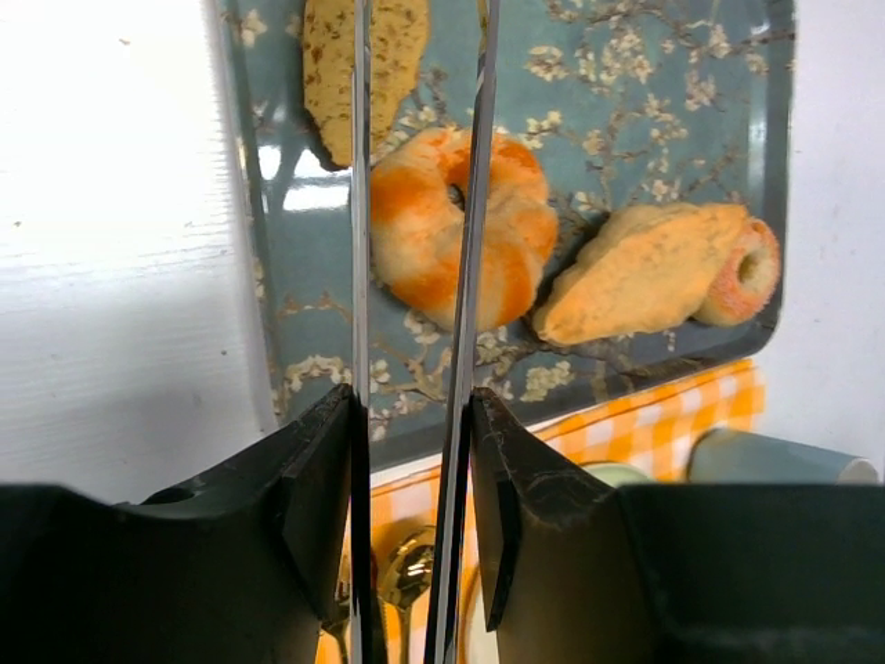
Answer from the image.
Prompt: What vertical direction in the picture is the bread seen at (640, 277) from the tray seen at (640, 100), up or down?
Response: down

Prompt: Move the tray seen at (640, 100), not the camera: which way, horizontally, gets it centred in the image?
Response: left

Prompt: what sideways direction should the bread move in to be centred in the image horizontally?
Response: left

